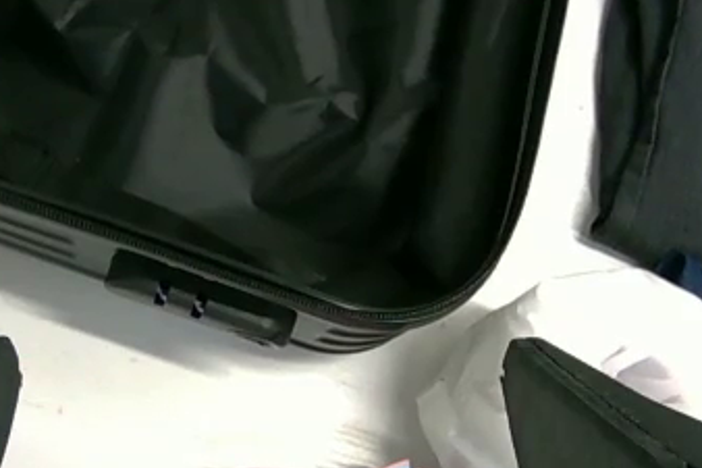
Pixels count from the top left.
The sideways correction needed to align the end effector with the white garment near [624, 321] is 6.0 inches to the right.
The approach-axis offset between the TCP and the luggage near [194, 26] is 11.2 inches.
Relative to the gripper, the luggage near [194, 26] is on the left.
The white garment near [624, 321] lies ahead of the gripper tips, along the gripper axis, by 4.8 inches.
